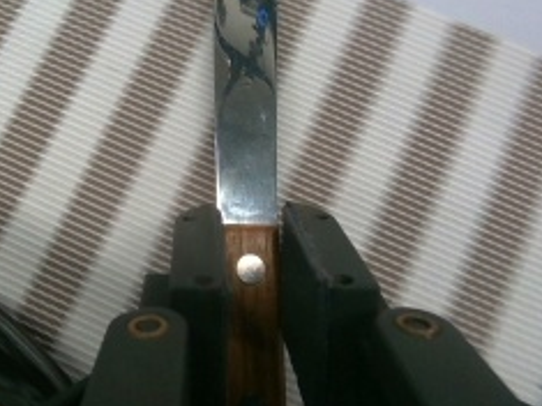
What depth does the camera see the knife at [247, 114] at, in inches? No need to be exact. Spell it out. four inches
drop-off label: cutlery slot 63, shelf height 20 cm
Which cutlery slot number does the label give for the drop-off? The label gives cutlery slot 63.
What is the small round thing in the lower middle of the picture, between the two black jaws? It is a shiny metal rivet on a wooden handle.
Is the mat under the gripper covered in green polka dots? No, the mat has brown and white stripes, not green polka dots.
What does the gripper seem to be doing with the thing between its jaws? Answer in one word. Holding
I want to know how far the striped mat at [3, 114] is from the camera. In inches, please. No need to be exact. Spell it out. five inches
